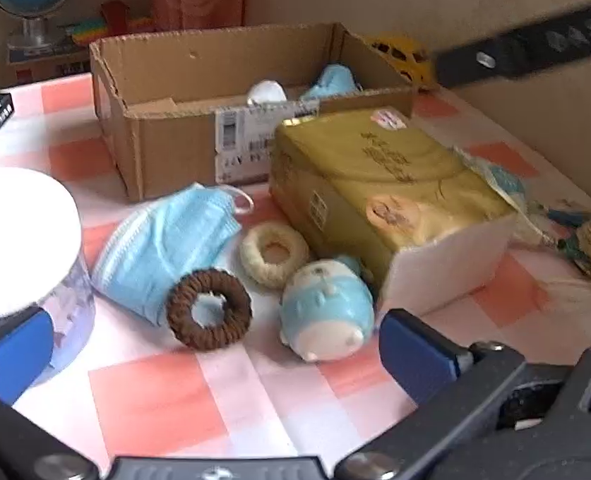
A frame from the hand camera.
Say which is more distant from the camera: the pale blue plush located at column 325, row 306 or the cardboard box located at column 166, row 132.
The cardboard box.
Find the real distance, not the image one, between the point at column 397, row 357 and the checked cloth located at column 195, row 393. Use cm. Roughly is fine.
14 cm.
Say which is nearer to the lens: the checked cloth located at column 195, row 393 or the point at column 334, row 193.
The checked cloth located at column 195, row 393.
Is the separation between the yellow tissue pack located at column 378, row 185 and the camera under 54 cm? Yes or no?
Yes.
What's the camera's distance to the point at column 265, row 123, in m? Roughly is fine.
0.34 m.
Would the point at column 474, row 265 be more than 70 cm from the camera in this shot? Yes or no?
No.
